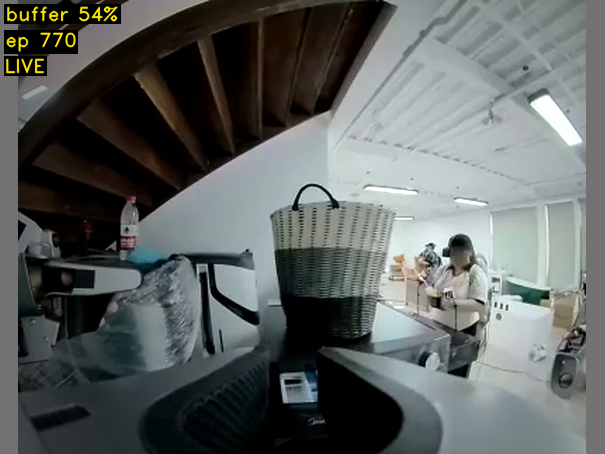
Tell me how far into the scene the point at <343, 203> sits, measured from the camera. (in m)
0.60 meters or so.
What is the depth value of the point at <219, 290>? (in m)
It's 1.26 meters away.
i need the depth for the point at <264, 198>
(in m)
Roughly 1.91 meters from the viewpoint.
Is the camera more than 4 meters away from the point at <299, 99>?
no
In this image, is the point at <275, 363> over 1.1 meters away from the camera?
no
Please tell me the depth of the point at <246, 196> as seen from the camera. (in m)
It's roughly 1.87 meters from the lens.
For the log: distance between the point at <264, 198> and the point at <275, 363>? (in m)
approx 1.58 meters
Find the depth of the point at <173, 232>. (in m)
Roughly 1.71 meters from the viewpoint.
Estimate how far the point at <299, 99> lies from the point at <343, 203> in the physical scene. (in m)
Close to 1.63 meters.
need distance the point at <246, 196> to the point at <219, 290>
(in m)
Best guess: 0.91 meters.
